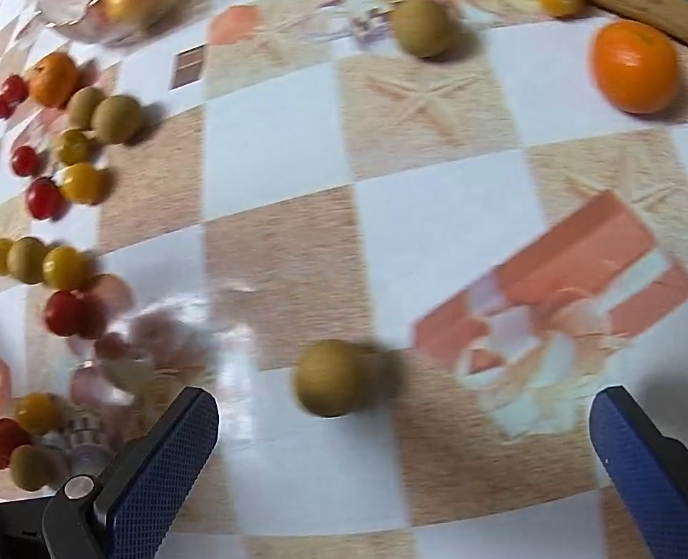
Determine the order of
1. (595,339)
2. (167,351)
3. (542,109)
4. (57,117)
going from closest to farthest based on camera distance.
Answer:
(595,339) < (542,109) < (167,351) < (57,117)

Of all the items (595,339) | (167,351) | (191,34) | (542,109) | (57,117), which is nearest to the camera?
(595,339)

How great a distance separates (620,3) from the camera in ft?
0.470

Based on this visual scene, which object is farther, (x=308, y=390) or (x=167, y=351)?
(x=167, y=351)

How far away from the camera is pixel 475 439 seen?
0.136 meters

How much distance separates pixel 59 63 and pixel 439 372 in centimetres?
27.9

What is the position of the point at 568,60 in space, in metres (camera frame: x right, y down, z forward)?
(0.093, -0.094, 0.153)

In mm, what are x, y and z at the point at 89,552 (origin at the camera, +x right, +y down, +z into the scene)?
(-43, 44, 53)

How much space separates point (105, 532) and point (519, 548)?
12.8 cm

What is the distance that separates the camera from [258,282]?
0.168 m

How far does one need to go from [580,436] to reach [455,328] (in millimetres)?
58

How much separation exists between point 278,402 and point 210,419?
1.95 inches

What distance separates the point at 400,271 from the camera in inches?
6.07

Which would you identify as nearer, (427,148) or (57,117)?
(427,148)

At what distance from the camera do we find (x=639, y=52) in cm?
11.7

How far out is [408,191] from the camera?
16.0cm

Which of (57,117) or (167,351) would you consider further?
(57,117)

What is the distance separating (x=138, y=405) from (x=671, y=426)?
209 millimetres

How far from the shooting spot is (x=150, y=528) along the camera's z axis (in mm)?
75

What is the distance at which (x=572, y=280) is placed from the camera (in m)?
0.137

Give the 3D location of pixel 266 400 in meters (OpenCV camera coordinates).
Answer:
(-0.029, 0.044, 0.158)

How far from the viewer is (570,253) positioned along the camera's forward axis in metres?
0.139

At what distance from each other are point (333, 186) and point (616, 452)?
132mm
